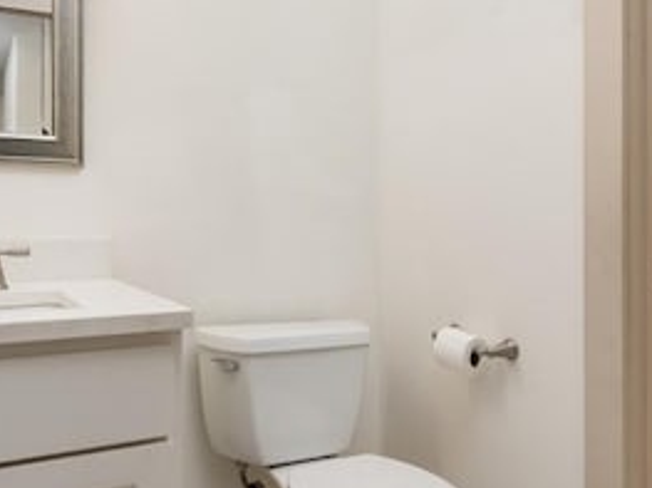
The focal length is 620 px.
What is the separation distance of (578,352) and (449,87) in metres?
0.72

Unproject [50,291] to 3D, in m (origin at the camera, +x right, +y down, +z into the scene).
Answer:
(-0.57, 0.10, 1.24)

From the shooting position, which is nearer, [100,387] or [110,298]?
[100,387]

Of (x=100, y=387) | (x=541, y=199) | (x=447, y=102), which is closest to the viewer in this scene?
(x=100, y=387)

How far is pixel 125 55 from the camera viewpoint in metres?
1.47

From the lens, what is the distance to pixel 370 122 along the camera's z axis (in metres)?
1.84

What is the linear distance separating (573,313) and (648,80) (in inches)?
18.5

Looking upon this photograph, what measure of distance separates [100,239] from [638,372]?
1.16m

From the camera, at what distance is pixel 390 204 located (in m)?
1.82

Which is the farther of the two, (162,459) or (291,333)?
(291,333)

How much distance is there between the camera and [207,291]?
1588 mm

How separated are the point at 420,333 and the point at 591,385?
552 mm

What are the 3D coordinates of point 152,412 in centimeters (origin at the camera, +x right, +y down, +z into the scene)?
(-28, 27, 97)

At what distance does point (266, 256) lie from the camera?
5.50 feet

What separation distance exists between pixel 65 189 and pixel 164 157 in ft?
0.83

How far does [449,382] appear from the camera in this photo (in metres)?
1.62

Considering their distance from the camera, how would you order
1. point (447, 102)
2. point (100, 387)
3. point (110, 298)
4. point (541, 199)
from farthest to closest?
point (447, 102) → point (541, 199) → point (110, 298) → point (100, 387)

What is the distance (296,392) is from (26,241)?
71 centimetres

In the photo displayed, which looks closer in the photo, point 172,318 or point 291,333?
point 172,318

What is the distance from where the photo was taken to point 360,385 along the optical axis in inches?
61.3

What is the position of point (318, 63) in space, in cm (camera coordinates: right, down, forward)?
(-3, -52, 174)

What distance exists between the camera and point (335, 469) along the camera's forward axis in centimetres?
137

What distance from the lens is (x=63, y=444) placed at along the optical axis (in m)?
0.90
